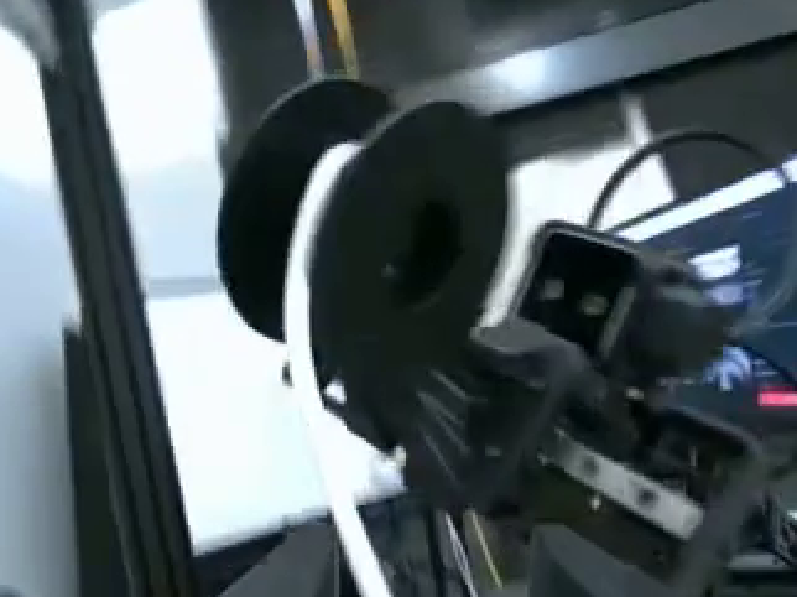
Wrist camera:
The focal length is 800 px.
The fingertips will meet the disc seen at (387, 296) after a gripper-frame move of 4 millimeters to the left, 9 millimeters up and 125 millimeters forward.
